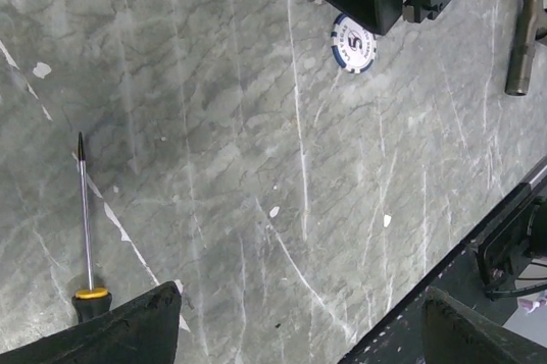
(1) How far are you from the blue-rimmed chip located at [353, 42]? Measure from the fingertips. I need it in inches. Number only.
Solution: 8.5
(2) State whether the screwdriver appears left or right of the gripper.
Solution: left
(3) Determine if the end effector, advanced 0.68 in along its pointing direction, would still be short of the screwdriver.
Solution: yes
